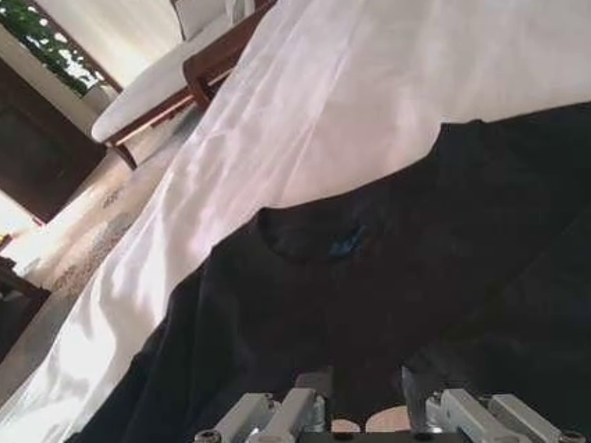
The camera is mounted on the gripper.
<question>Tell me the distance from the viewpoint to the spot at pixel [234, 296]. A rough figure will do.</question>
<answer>39 centimeters</answer>
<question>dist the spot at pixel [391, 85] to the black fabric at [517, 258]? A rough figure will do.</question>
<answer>28 centimeters</answer>
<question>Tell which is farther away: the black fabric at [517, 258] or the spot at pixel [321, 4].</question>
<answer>The spot at pixel [321, 4]</answer>
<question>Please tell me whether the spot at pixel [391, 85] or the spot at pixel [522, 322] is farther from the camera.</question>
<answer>The spot at pixel [391, 85]</answer>
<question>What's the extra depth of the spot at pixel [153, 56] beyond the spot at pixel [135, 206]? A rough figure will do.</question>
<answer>85 centimeters</answer>
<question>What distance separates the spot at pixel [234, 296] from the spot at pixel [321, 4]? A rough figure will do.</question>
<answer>65 centimeters</answer>
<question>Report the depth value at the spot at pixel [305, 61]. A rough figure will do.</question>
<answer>75 centimeters</answer>
